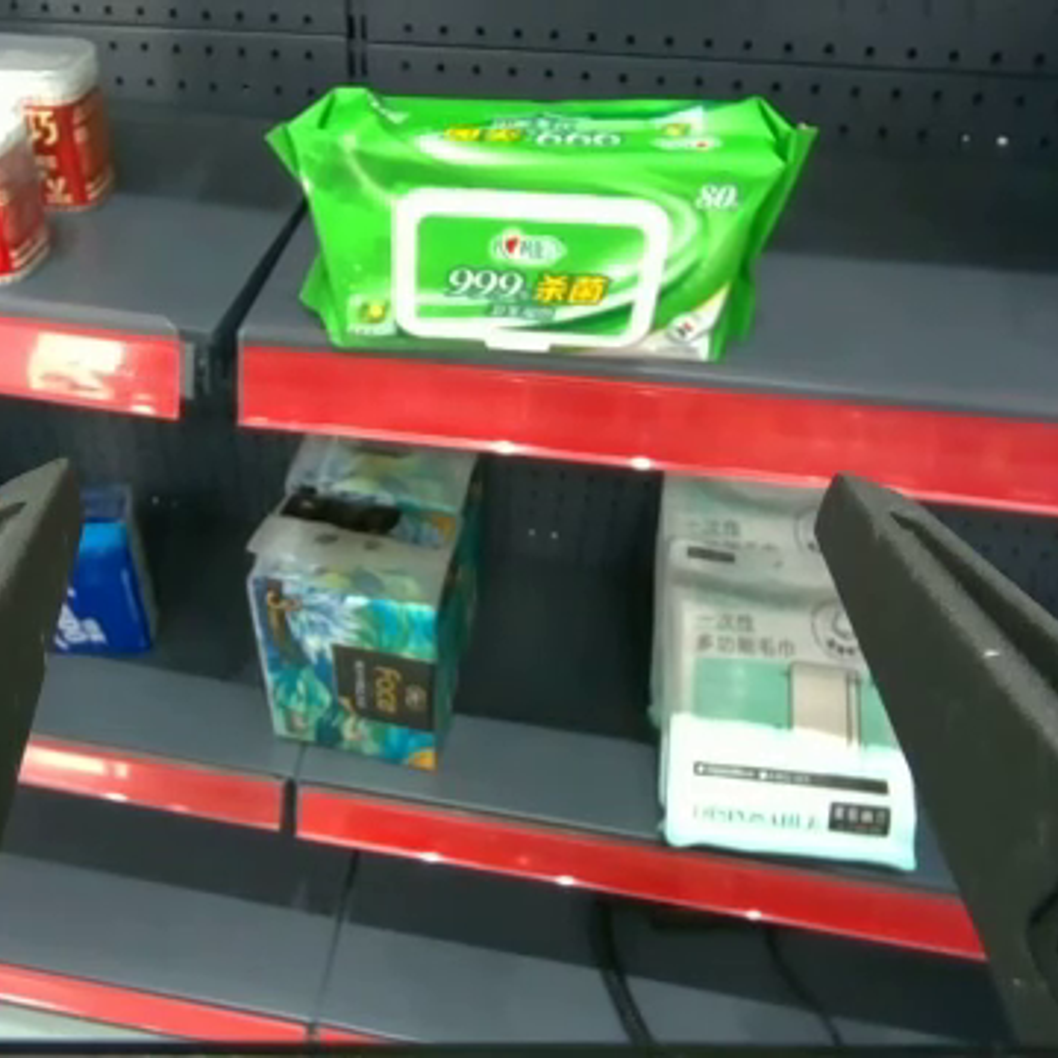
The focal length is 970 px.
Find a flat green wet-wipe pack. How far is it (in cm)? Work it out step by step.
Location: (539, 218)
Endpoints: (313, 217), (771, 230)
Span in the image = sqrt((771 - 313)^2 + (230 - 217)^2) = 458 px
True span: about 19.6 cm
Depth = focal length * true span / span in the image = 970 * 19.6 / 458 = 41.5 cm
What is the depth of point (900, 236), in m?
0.556
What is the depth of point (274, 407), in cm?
47.7
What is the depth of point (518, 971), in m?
0.976
